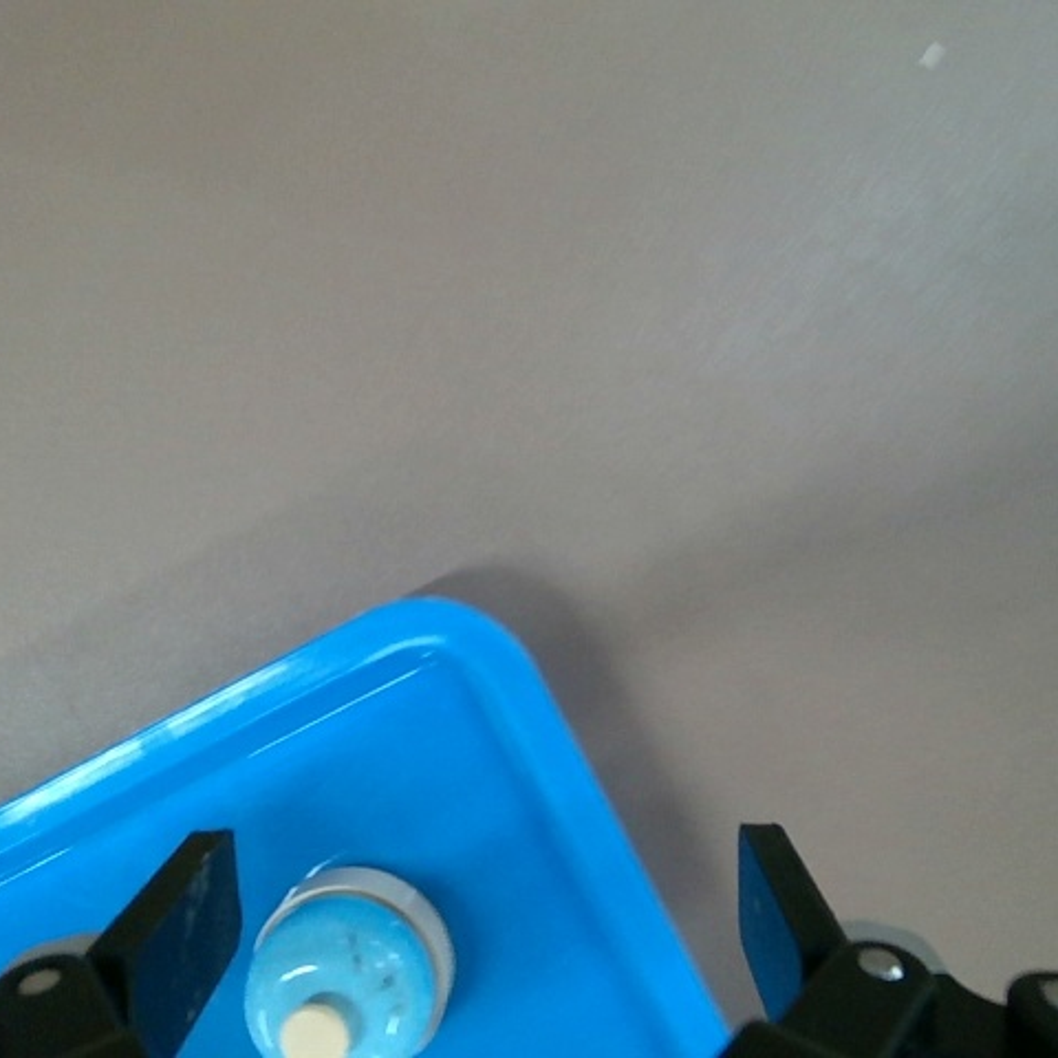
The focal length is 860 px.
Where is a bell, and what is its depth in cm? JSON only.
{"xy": [353, 995], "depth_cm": 25.3}
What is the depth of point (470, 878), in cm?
28.3
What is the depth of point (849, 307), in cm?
26.5
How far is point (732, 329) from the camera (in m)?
0.268
